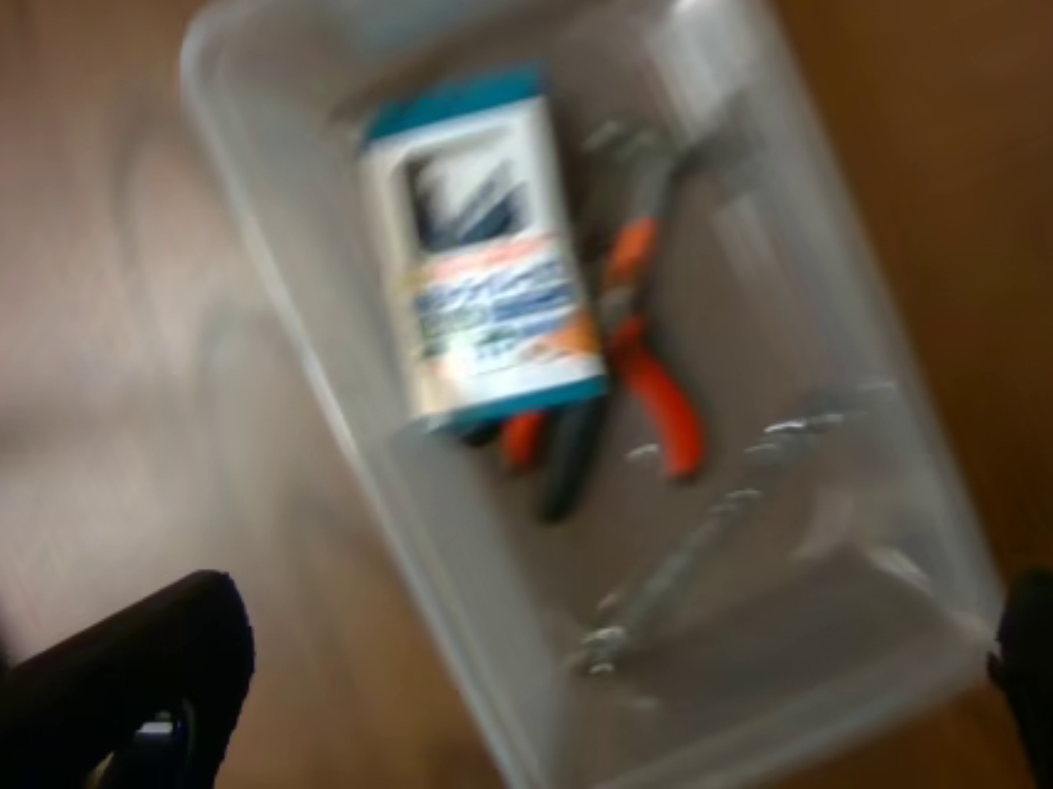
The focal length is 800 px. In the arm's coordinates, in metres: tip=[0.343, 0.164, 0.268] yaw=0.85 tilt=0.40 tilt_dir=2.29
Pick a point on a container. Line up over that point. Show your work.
Container: at (822, 629)
Going straight down, the gripper lands at: (580, 399)
Offset right in the image ≈ 0.117 m
Offset up in the image ≈ -0.113 m
Image right, in the arm's axes = (cos(yaw), sin(yaw)) = (cos(0.85), sin(0.85)) = (0.660, 0.751)
Image up, in the arm's axes = (-sin(yaw), cos(yaw)) = (-0.751, 0.660)
Move = offset right × image right + offset up × image up = 0.117 × (0.660, 0.751) + (-0.113) × (-0.751, 0.660) = (0.162, 0.013) m
Target = tip + move = (0.343, 0.164) + (0.162, 0.013) = (0.505, 0.177) m
Distance to move = √(0.162² + 0.013²) = 0.163 m
Lined up before the move (within 0.02 m)? 0.163 ≥ 0.02, so no
